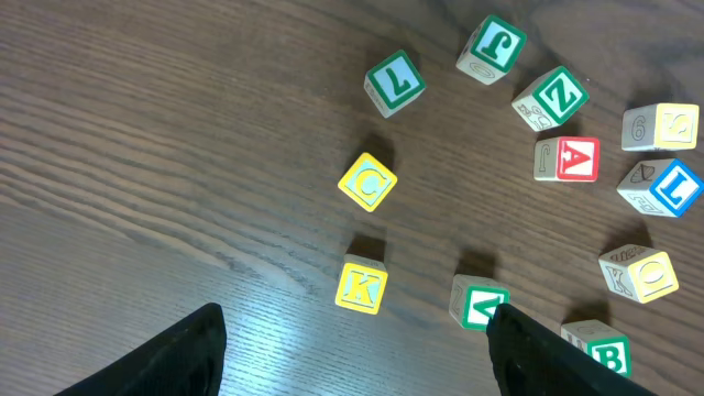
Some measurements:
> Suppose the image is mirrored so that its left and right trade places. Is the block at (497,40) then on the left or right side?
Left
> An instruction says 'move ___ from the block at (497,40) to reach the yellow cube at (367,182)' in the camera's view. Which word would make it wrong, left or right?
Right
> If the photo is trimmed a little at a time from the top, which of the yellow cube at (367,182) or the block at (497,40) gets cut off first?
The block
